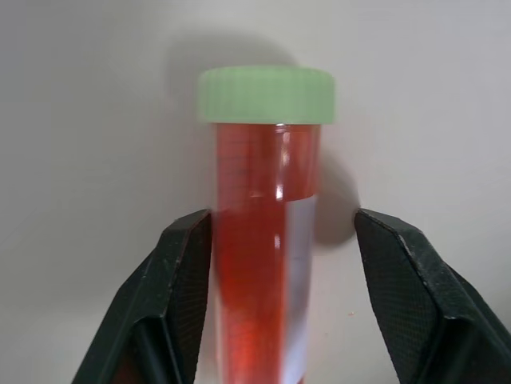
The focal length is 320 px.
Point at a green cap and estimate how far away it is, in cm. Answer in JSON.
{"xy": [256, 95], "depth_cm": 7.3}
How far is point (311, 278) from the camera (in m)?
0.101
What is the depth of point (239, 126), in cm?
8.2
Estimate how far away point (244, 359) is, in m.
0.096
